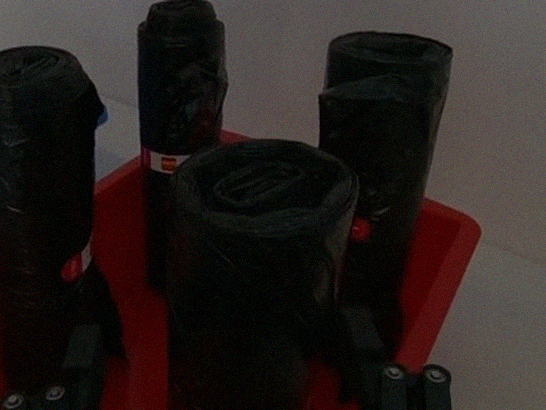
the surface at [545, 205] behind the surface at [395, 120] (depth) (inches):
6.4
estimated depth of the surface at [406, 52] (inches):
8.7
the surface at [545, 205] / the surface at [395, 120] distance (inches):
8.1
